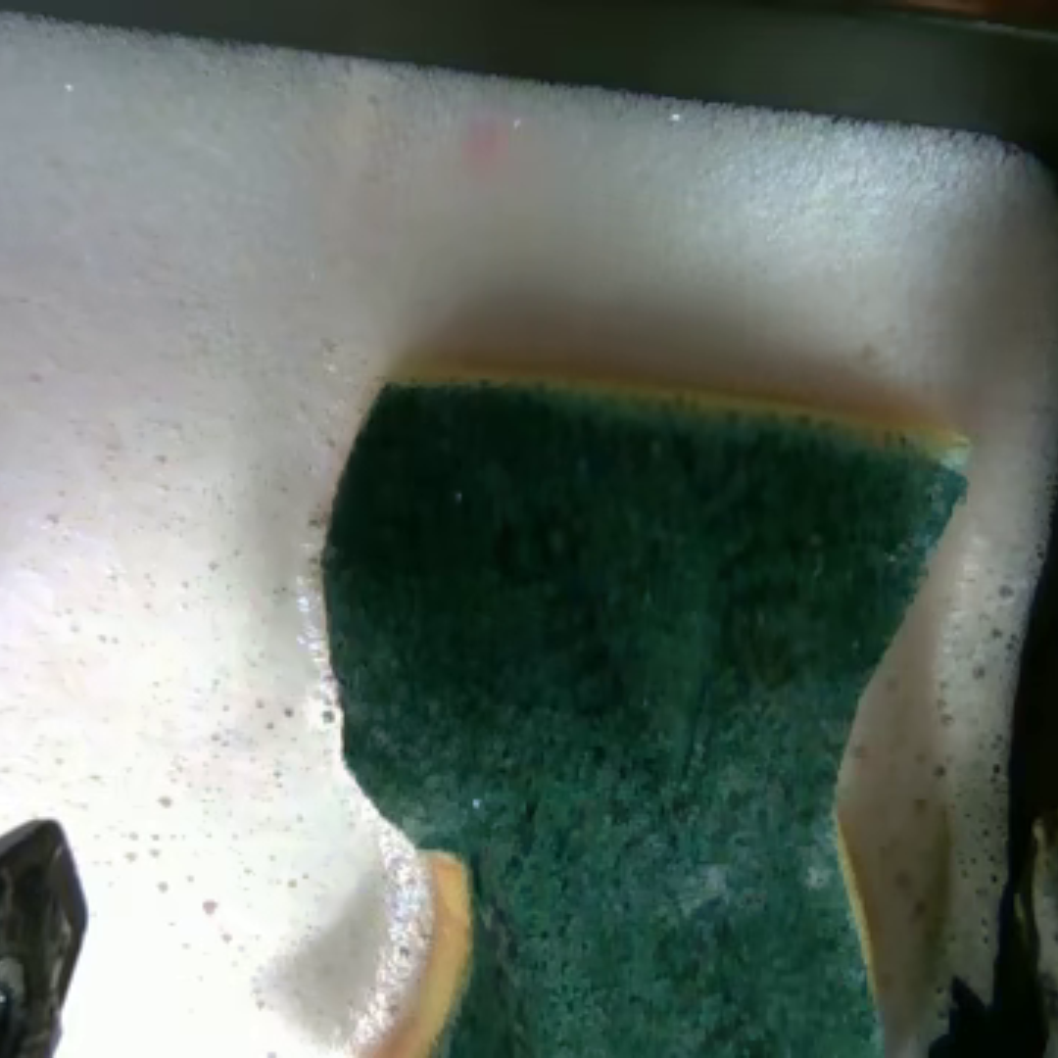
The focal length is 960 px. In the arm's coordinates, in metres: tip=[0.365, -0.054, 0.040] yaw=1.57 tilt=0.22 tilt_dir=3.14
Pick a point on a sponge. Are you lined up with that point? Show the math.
Sponge: pixel (630, 677)
Going straight down, the gripper lands at: (553, 755)
Error right in the image ≈ 0.009 m
Error up in the image ≈ 0.010 m
Image right, in the arm's axes = (cos(yaw), sin(yaw)) = (cos(1.57), sin(1.57)) = (0.001, 1.000)
Image up, in the arm's axes = (-sin(yaw), cos(yaw)) = (-1.000, 0.001)
Move = error right × image right + error up × image up = 0.009 × (0.001, 1.000) + 0.010 × (-1.000, 0.001) = (-0.010, 0.009) m
Goal = tip + move = (0.365, -0.054) + (-0.010, 0.009) = (0.355, -0.045) m
Length of the move = √((-0.010)² + 0.009²) = 0.013 m
Lined up (within 0.02 m)? 0.013 < 0.02, so yes
